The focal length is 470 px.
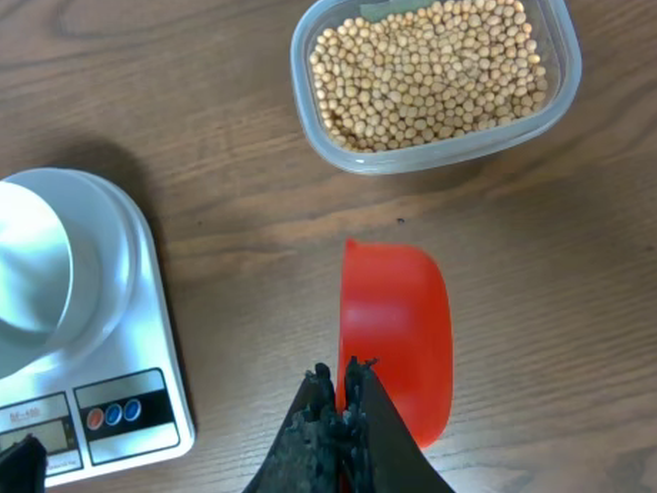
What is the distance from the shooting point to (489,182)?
1.062 ft

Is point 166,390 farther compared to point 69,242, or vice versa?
point 166,390

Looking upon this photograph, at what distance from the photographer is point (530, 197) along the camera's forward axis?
12.55 inches

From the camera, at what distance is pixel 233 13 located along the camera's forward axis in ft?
1.203

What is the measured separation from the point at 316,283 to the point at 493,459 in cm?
16.3

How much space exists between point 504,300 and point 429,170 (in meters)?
0.103

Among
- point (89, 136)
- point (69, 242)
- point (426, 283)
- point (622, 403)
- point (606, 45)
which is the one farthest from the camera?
point (89, 136)

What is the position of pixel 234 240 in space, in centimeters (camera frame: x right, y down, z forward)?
(-6.9, -0.4, 34.0)

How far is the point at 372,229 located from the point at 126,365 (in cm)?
19.4

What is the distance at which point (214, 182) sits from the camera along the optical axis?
0.349 m

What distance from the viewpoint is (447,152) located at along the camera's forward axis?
0.258 meters

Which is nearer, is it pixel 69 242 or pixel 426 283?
pixel 426 283

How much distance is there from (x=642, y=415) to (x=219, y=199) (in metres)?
0.318

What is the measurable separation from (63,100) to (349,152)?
0.862 ft

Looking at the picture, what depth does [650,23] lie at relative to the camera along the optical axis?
0.326 m

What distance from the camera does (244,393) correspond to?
0.325 m

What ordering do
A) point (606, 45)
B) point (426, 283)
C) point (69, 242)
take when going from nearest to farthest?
point (426, 283) → point (69, 242) → point (606, 45)

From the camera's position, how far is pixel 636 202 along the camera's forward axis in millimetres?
309

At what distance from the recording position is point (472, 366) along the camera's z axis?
12.13 inches

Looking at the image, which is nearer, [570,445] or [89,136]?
[570,445]

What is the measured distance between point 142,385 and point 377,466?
0.966 ft

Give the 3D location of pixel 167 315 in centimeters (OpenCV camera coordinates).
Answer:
(-11.8, 5.0, 33.9)

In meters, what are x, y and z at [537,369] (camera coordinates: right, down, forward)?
(0.137, 0.080, 0.303)
